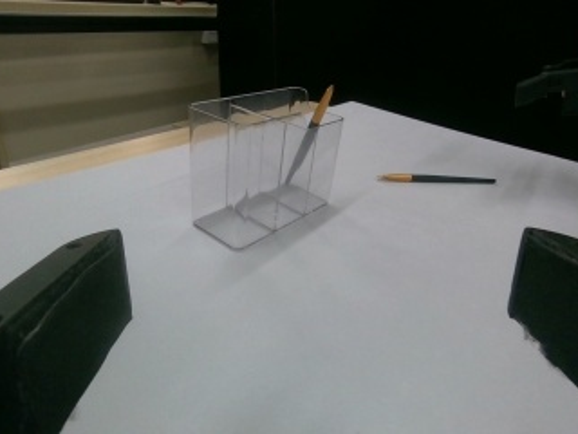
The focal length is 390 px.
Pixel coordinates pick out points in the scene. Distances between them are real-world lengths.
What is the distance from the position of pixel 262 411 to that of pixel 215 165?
0.548 ft

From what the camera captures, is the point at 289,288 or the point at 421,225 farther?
the point at 421,225

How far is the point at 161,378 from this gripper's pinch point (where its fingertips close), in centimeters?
13.8

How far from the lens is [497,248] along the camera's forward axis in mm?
348

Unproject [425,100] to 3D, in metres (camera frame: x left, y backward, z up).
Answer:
(-0.426, -1.234, 0.365)

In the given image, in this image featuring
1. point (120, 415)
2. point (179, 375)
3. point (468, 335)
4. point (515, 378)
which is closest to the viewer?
point (120, 415)

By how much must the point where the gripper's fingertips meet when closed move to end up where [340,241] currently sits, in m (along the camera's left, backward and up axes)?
(-0.036, -0.219, -0.013)

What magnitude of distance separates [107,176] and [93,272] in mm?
351

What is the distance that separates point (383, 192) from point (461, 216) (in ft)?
0.263

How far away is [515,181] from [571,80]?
12.3cm

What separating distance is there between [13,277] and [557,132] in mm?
1195

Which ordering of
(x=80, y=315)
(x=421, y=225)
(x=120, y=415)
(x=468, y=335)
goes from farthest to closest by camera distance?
(x=421, y=225)
(x=468, y=335)
(x=120, y=415)
(x=80, y=315)

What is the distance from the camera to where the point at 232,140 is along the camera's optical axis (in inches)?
10.44

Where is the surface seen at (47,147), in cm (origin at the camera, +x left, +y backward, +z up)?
(88.1, -140.4, 25.4)

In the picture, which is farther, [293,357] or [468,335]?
[468,335]

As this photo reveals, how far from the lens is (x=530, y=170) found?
52.0cm

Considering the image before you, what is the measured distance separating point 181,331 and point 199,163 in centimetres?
12.5

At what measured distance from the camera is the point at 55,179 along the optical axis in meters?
0.373

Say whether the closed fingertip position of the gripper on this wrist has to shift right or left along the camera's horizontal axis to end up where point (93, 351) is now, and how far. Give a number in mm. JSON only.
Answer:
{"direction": "left", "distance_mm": 45}

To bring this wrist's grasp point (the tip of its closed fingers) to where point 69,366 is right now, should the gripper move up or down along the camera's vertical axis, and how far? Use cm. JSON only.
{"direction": "down", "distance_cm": 1.8}

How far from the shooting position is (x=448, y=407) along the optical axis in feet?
0.676

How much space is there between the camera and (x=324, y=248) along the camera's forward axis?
32.1 centimetres

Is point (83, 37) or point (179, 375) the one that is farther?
point (83, 37)

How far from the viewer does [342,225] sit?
357 millimetres

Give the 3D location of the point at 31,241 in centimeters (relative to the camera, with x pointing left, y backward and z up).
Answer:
(19.4, -28.9, -1.8)

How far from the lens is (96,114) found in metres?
1.505

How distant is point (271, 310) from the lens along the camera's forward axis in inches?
10.00
